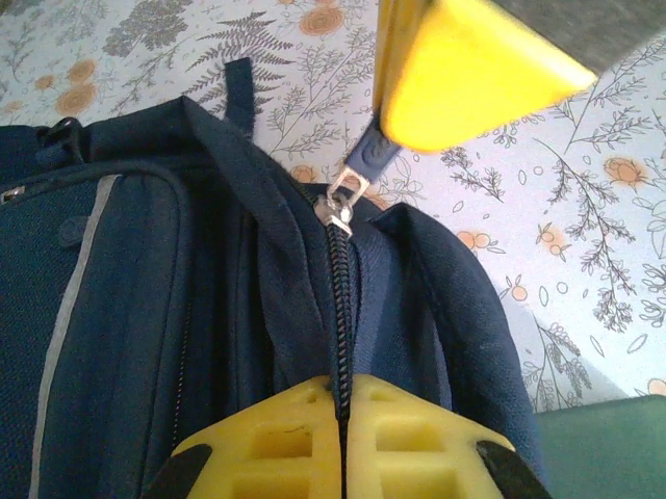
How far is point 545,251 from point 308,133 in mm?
181

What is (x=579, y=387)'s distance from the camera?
19.5 cm

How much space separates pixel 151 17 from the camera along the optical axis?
1.370 feet

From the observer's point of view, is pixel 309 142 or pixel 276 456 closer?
pixel 276 456

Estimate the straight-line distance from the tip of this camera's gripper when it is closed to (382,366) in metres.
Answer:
0.029

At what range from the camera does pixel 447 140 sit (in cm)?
9.2

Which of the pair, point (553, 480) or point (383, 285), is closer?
point (383, 285)

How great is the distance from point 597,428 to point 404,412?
0.468 feet

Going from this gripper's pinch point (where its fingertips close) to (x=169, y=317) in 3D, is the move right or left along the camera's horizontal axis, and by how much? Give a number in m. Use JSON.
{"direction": "left", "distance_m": 0.060}

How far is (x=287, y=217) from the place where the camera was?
4.46 inches

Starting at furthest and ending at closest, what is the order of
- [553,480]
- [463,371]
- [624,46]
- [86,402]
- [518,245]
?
[518,245] > [553,480] > [86,402] > [463,371] > [624,46]

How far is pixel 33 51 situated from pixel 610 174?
54.5 centimetres

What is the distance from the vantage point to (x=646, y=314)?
0.204 metres

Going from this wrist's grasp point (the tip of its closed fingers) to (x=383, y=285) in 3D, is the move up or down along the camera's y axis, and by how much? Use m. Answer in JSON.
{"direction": "up", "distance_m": 0.024}

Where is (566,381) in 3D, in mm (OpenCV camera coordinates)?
(113, 64, 197)

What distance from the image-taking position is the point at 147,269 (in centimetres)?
14.9

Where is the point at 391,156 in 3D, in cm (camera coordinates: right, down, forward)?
(1.4, -2.3, 10.1)

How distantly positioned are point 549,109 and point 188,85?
0.291m

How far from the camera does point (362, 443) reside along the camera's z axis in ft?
0.211

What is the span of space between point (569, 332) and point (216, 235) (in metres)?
0.180

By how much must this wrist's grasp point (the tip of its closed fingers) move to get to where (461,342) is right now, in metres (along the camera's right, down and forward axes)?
(0.033, -0.009, 0.019)

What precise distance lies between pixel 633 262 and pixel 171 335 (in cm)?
23.2

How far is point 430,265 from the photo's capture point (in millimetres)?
125

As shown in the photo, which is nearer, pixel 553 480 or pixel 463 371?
pixel 463 371

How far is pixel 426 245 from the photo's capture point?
0.420 ft

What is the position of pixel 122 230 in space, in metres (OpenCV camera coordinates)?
(-0.085, -0.008, 0.160)

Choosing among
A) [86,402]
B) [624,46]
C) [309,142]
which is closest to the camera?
[624,46]
